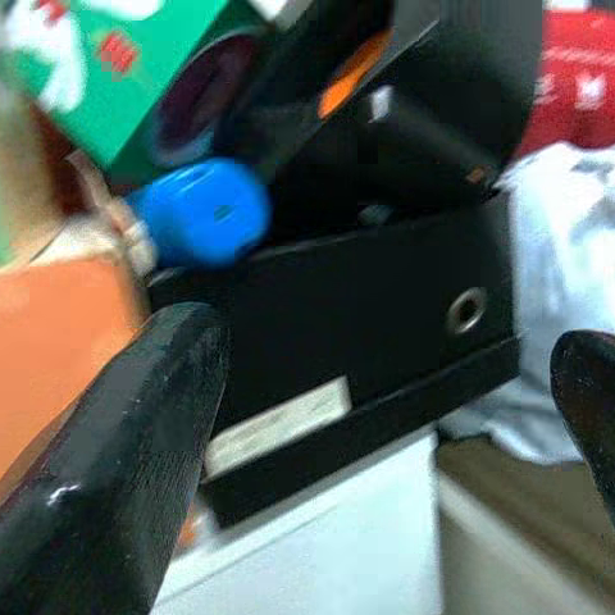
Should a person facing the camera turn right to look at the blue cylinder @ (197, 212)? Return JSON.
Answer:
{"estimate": "yes"}
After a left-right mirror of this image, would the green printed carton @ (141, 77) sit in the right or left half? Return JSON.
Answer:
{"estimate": "right"}
